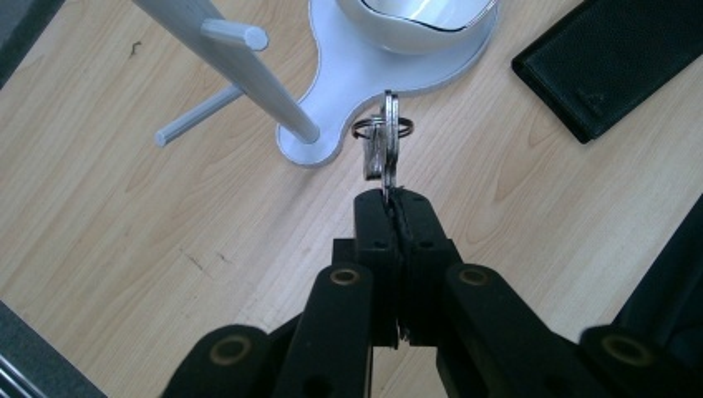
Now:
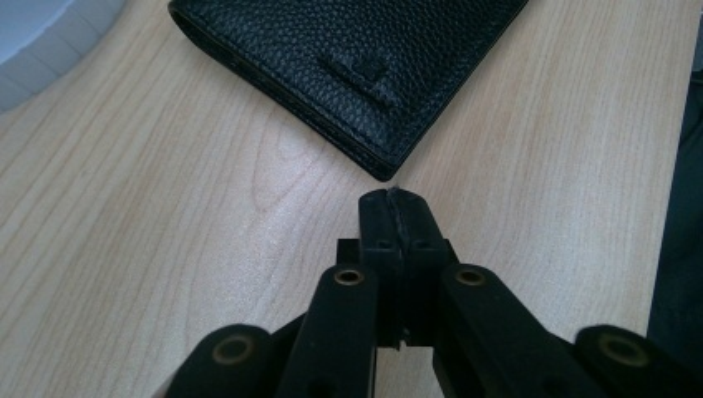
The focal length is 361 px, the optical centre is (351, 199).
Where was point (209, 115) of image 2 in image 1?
[516, 101]
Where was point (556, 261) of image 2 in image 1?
[649, 187]
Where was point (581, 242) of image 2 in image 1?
[663, 182]
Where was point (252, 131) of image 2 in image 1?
[532, 111]
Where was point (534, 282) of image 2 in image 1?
[637, 193]
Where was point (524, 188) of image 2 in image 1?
[645, 156]
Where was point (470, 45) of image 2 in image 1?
[640, 92]
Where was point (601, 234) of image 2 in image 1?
[674, 181]
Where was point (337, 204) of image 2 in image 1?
[562, 147]
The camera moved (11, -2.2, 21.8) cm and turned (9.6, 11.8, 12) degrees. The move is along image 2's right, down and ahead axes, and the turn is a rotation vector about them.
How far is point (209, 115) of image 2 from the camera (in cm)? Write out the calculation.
Match in image 1: (516, 101)
Lens distortion: small
Corrected for the turn = (516, 101) rotated by (-9.6, -11.8, -12) degrees = (414, 146)
Parallax in x = 414 - 209 = 205 px
Pixels from centre = 414 - 351 = 63 px
Depth = (focal length * move right - pixels from centre * move ahead) / parallax = (361 * 11 - 63 * 21.8) / 205 = (3971 - 1373.4) / 205 = 2597.6 / 205 = 12.7 cm
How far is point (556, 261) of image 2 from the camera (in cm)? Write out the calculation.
Match in image 1: (649, 187)
Lens distortion: small
Corrected for the turn = (649, 187) rotated by (-9.6, -11.8, -12) degrees = (539, 198)
Parallax in y = 198 - 261 = -63 px
Pixels from centre = 198 - 199 = -1 px
Depth = (focal length * move down - pixels from centre * move ahead) / parallax = (361 * (-2.2) - (-1) * 21.8) / (-63) = (-794.2 - (-21.8)) / (-63) = -772.4 / (-63) = 12.3 cm
